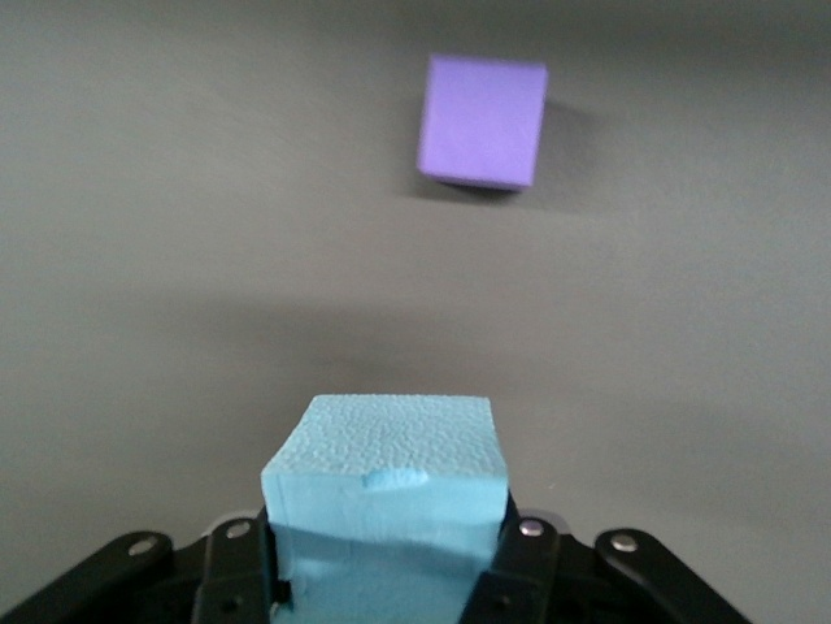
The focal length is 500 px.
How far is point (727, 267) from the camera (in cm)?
31.9
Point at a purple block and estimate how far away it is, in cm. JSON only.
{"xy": [481, 118], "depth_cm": 26.9}
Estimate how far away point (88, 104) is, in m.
0.353
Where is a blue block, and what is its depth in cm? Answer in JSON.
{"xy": [387, 501], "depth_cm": 11.6}
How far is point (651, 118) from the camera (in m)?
0.310
